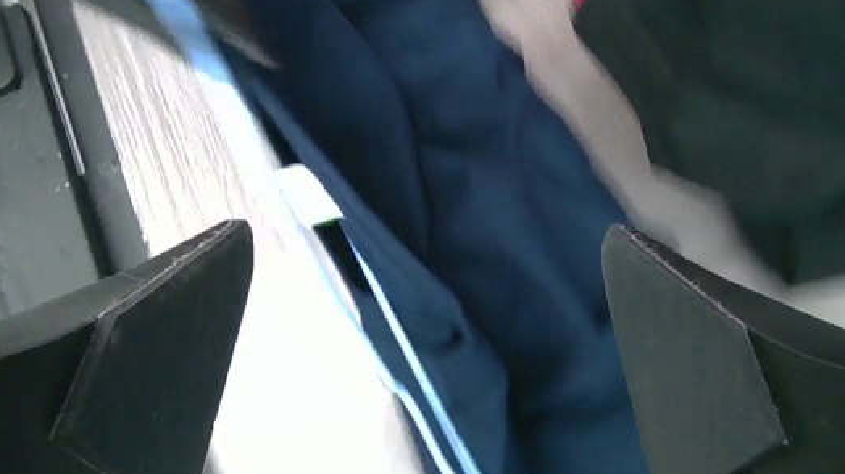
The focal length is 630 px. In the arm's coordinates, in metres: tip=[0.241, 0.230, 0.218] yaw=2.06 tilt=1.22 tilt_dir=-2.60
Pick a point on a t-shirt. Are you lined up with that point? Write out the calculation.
T-shirt: pixel (450, 147)
Where the gripper would land, going straight down: (468, 310)
Offset right in the picture ≈ -0.010 m
Offset up in the picture ≈ 0.082 m
Picture right, in the arm's axes = (cos(yaw), sin(yaw)) = (cos(2.06), sin(2.06)) = (-0.470, 0.883)
Picture up, in the arm's axes = (-sin(yaw), cos(yaw)) = (-0.883, -0.470)
Move = offset right × picture right + offset up × picture up = -0.010 × (-0.470, 0.883) + 0.082 × (-0.883, -0.470) = (-0.068, -0.047) m
Target = tip + move = (0.241, 0.230) + (-0.068, -0.047) = (0.173, 0.183) m
Length of the move = √((-0.068)² + (-0.047)²) = 0.083 m
Lined up (within 0.02 m)? 0.083 ≥ 0.02, so no
